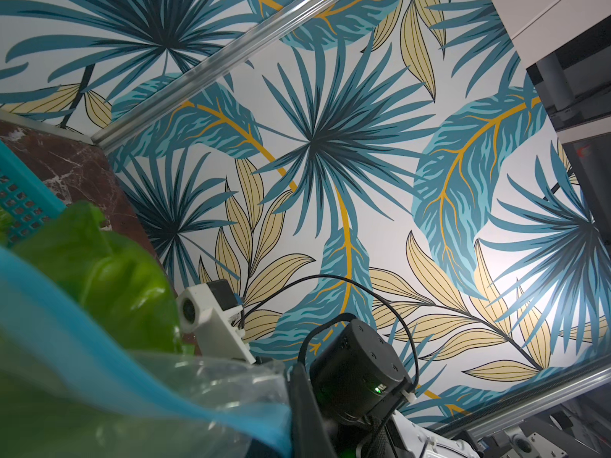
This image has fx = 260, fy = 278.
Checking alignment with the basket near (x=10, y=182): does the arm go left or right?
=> Left
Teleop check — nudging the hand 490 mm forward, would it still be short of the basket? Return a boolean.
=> False
